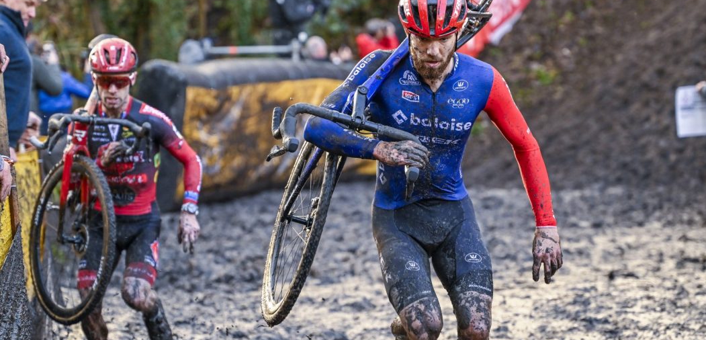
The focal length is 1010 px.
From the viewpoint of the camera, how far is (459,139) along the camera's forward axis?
214 inches

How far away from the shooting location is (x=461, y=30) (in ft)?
17.8

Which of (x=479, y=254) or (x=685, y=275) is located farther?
(x=685, y=275)

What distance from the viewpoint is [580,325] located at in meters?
7.90

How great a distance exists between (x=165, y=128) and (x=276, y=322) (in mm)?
2108

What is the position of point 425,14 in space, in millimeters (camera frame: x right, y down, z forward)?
(355, -761, 4943)

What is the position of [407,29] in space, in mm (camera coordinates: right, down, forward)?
(274, -706, 5093)

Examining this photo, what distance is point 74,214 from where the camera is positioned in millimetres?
6895

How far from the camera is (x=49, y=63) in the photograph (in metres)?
10.3

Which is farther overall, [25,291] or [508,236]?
[508,236]

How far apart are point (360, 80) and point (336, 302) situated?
4160mm

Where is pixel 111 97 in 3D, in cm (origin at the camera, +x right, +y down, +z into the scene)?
(-158, -48, 668)

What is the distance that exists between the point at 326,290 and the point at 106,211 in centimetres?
381

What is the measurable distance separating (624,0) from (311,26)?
7.47 metres

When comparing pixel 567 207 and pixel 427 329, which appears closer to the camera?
pixel 427 329

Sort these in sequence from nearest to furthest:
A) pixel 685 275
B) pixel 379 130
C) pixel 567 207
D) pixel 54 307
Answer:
pixel 379 130, pixel 54 307, pixel 685 275, pixel 567 207

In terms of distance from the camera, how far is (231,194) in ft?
50.4

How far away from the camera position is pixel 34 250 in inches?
268

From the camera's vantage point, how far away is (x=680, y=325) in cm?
766

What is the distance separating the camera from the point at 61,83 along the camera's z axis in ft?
31.3

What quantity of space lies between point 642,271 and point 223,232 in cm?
551

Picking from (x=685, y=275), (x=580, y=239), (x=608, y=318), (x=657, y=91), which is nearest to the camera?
(x=608, y=318)

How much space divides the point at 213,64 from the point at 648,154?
24.1 feet
